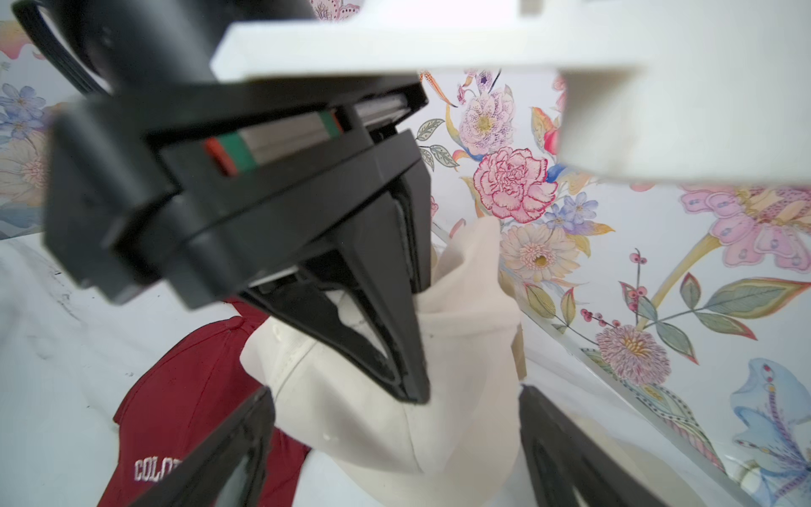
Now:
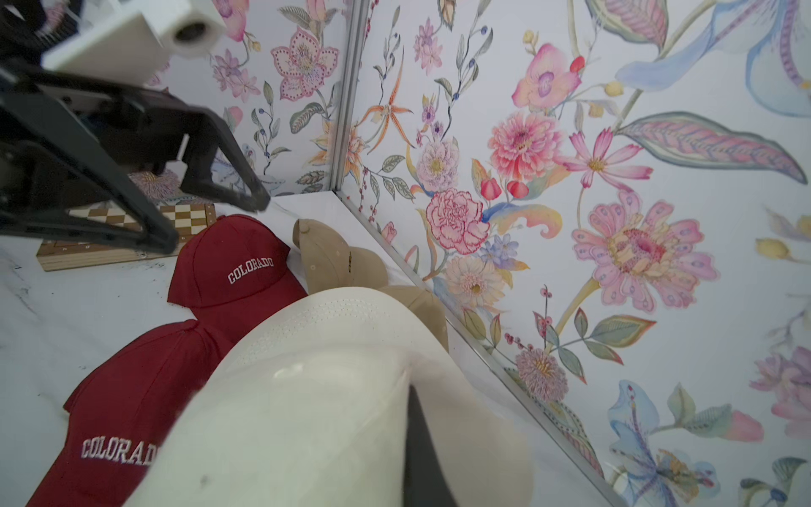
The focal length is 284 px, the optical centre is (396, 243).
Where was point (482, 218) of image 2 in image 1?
[546, 178]
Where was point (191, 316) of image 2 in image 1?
[235, 312]
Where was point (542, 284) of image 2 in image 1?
[633, 248]
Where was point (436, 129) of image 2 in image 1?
[483, 80]
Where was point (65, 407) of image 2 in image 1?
[115, 419]
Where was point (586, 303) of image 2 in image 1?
[698, 267]
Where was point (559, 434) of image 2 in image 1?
[662, 423]
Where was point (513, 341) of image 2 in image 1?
[593, 318]
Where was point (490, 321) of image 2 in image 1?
[561, 297]
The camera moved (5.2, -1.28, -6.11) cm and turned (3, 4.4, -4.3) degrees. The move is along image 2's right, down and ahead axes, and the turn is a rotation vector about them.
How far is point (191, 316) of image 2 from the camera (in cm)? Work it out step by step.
Same point in image 1: (235, 312)
Lens distortion: small
With the camera's turn undone = (235, 312) rotated by (-3, -4.4, 4.3) degrees = (197, 318)
Disparity in x = 197 - 191 = 6 px, too small to triangulate
Estimated depth ≈ 45.0 cm
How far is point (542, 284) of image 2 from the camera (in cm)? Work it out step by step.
Same point in image 1: (633, 248)
Lens distortion: small
With the camera's turn undone = (633, 248) rotated by (-3, -4.4, 4.3) degrees = (597, 278)
Disparity in x = 597 - 542 = 55 px
Pixels from centre = 597 - 396 = 201 px
Depth = (focal length * move right - pixels from centre * move ahead) / disparity = (284 * 5.2 - 201 * (-6.11)) / 55 = (1476.8 - (-1228.11)) / 55 = 2704.91 / 55 = 49.2 cm
